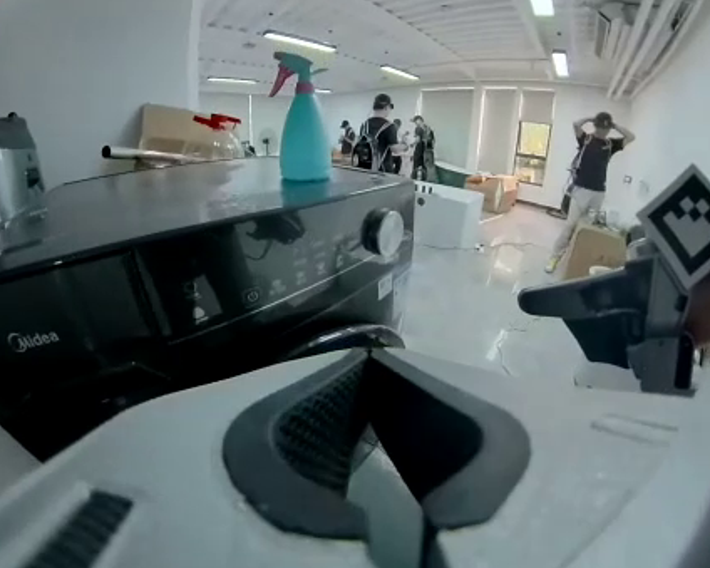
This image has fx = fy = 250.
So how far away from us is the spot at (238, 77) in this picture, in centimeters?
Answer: Close to 417.2 cm.
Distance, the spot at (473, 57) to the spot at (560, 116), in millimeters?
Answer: Close to 2137 mm.
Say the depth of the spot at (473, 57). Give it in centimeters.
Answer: Its depth is about 318.8 cm.
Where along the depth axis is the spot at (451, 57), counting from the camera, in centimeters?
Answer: Looks like 324.8 cm.
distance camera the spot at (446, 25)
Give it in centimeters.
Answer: Estimated at 221.8 cm.
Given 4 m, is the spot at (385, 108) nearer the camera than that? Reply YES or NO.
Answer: YES
